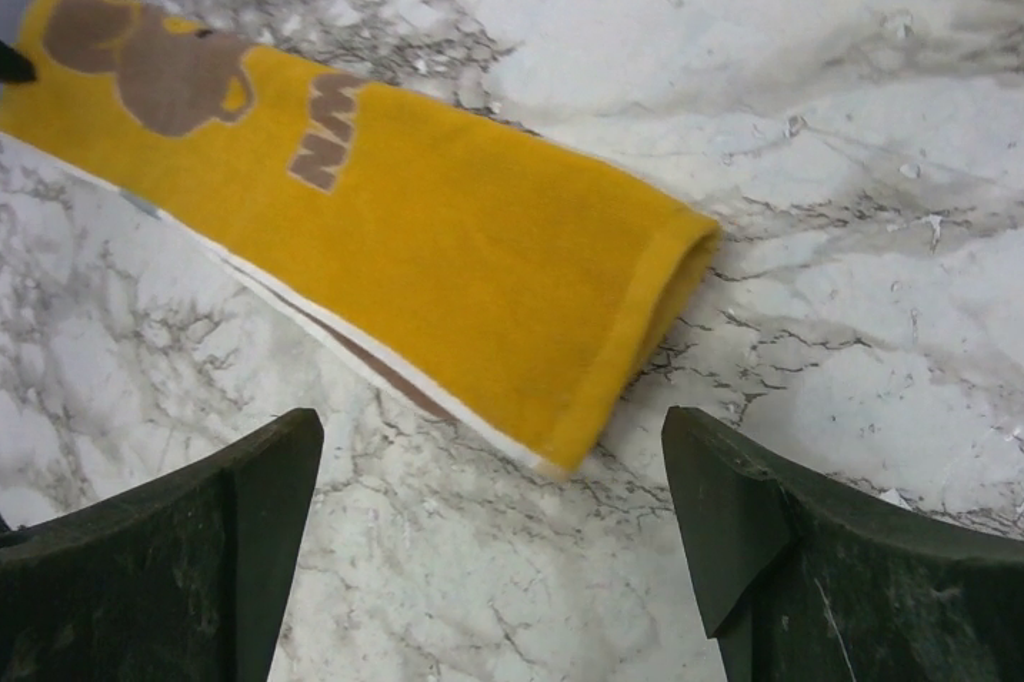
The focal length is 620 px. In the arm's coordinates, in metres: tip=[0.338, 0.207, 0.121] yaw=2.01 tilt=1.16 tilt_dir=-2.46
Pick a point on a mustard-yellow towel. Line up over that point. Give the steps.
Mustard-yellow towel: pixel (477, 257)
Going straight down, the gripper lands at: (627, 442)
Gap right in the picture ≈ -0.058 m
Gap up in the picture ≈ 0.079 m
Picture right, in the arm's axes = (cos(yaw), sin(yaw)) = (cos(2.01), sin(2.01)) = (-0.425, 0.905)
Picture up, in the arm's axes = (-sin(yaw), cos(yaw)) = (-0.905, -0.425)
Move = gap right · picture right + gap up · picture up = -0.058 · (-0.425, 0.905) + 0.079 · (-0.905, -0.425) = (-0.047, -0.086) m
Target = tip + move = (0.338, 0.207) + (-0.047, -0.086) = (0.291, 0.121) m
Length of the move = √((-0.047)² + (-0.086)²) = 0.098 m
Lined up to begin with (within 0.02 m)? 0.098 ≥ 0.02, so no
